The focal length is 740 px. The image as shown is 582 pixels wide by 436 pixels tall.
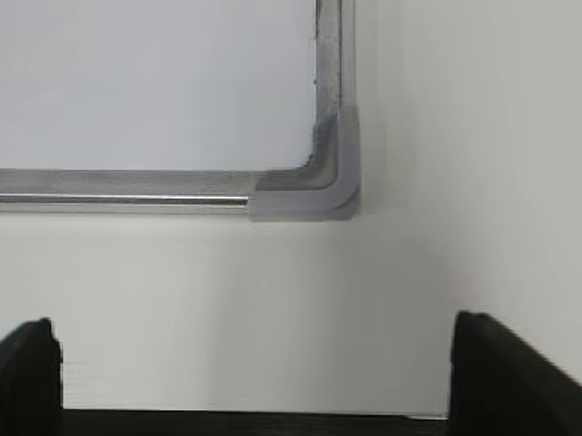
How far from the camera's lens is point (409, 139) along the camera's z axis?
12.81 inches

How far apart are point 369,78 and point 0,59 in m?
0.17

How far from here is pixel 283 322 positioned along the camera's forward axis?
11.92 inches

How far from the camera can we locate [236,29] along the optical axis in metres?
0.34

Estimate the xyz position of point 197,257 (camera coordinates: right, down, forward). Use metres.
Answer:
(-0.039, 0.017, 0.310)

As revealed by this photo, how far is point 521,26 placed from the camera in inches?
13.38

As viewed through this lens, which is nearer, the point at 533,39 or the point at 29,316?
the point at 29,316

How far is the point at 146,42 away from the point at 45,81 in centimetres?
4.9

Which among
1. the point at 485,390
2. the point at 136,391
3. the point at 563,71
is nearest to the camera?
the point at 485,390

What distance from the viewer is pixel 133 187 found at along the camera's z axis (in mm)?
309

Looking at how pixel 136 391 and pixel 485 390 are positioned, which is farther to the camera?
pixel 136 391

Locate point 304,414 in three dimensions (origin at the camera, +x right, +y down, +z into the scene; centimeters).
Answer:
(0.5, 7.9, 29.9)

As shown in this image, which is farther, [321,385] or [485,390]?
[321,385]

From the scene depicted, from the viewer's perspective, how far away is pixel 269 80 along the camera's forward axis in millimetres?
328

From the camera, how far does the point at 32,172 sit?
314 mm

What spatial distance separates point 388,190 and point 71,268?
0.14m

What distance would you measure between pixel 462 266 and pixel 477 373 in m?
0.20

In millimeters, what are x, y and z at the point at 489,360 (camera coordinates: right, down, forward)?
(28, 20, 105)

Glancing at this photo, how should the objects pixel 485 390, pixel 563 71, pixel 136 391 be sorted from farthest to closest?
pixel 563 71 → pixel 136 391 → pixel 485 390

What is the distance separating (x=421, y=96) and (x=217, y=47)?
94 mm

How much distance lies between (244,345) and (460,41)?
0.17 meters

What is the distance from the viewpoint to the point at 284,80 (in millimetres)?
328

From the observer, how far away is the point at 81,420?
302mm
